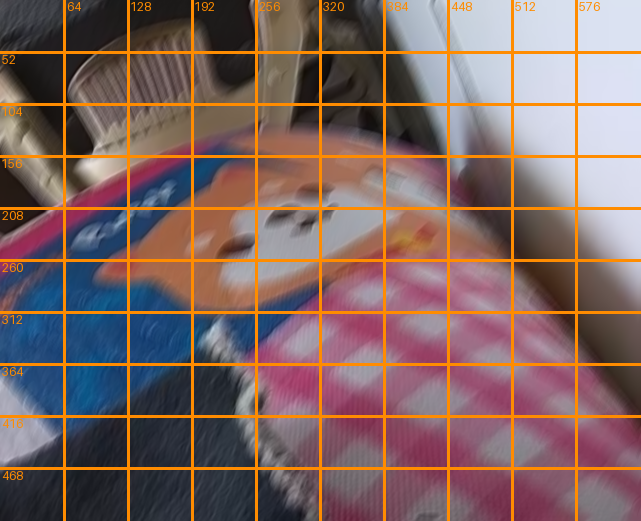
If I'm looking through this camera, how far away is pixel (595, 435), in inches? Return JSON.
{"estimate_in": 7.1}

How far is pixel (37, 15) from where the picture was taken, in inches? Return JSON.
{"estimate_in": 33.8}

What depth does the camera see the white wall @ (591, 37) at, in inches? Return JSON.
{"estimate_in": 7.8}

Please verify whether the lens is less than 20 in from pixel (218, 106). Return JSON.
{"estimate": false}

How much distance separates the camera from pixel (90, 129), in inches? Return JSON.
{"estimate_in": 36.3}

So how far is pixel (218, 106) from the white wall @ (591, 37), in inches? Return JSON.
{"estimate_in": 27.8}

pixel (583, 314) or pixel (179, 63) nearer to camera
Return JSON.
{"estimate": "pixel (583, 314)"}

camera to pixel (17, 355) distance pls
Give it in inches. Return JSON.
{"estimate_in": 11.6}

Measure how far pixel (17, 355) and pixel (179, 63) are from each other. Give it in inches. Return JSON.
{"estimate_in": 24.8}

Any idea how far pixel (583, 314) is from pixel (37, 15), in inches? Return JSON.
{"estimate_in": 30.7}

